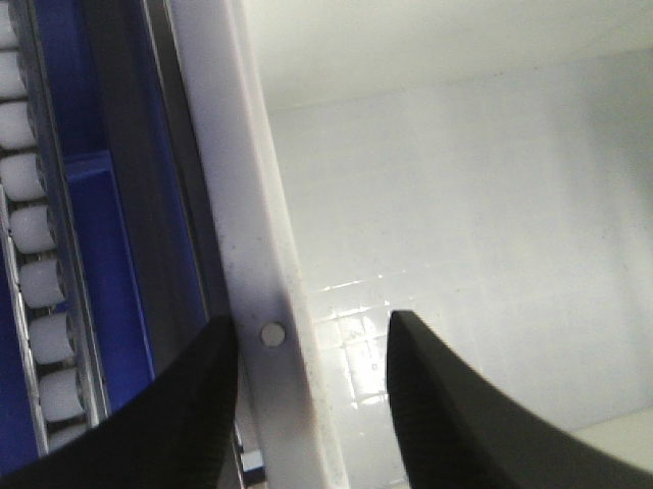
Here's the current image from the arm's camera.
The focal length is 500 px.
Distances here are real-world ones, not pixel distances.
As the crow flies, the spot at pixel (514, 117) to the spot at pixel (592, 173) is 0.069 meters.
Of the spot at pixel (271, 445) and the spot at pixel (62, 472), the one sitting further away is the spot at pixel (271, 445).
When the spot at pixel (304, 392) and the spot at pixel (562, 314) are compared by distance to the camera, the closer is the spot at pixel (304, 392).
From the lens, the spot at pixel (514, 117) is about 0.356 meters away.
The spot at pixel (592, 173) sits 0.361 meters from the camera.
